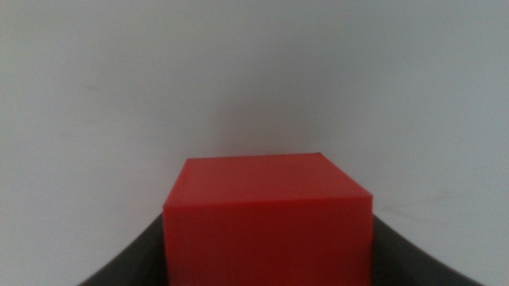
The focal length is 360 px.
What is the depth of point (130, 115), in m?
0.142
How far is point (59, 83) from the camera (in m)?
0.138
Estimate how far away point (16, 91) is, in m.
0.136
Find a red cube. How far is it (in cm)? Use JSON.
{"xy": [267, 215], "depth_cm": 8.9}
